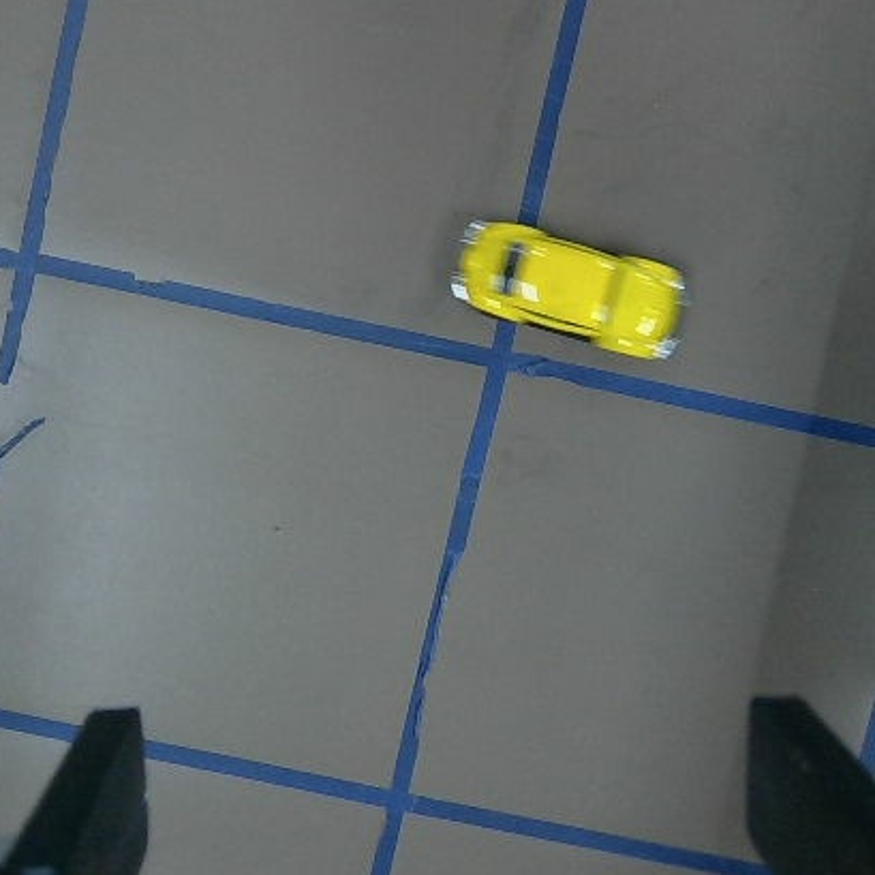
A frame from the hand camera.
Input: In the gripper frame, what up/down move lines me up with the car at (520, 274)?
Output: up by 7.2 centimeters
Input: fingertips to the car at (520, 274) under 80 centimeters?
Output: yes
